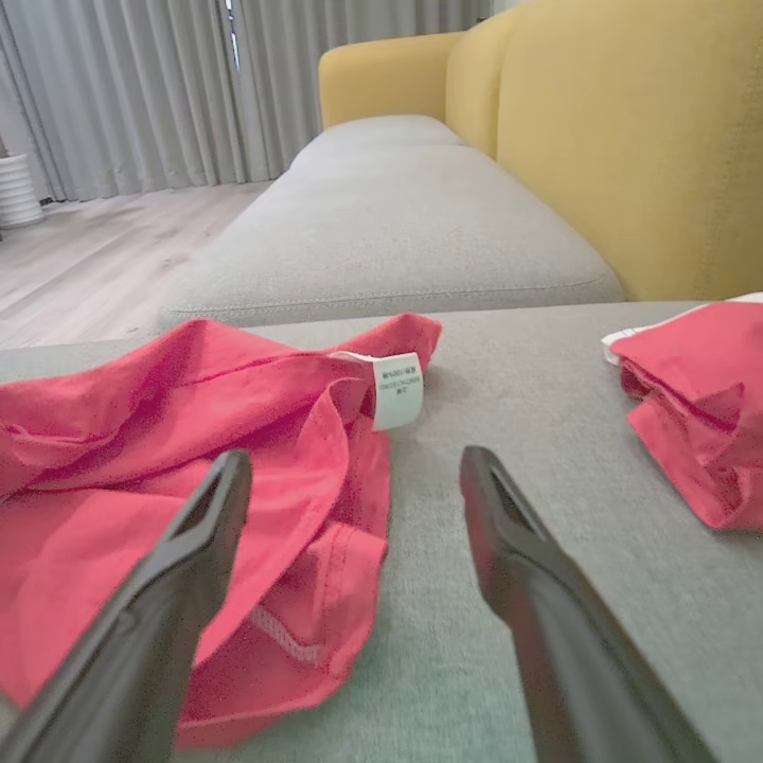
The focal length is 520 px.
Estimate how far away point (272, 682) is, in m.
0.156
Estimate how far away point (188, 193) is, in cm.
332.5
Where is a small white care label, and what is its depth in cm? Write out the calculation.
Pixel: (396, 369)
Endpoints: (378, 358), (378, 430)
Apparent size = 430 - 358 = 72 px
Physical size: about 3.2 cm
Depth = focal length * physical size / apparent size = 520 * 3.2 / 72 = 23.1 cm
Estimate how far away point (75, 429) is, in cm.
23.2
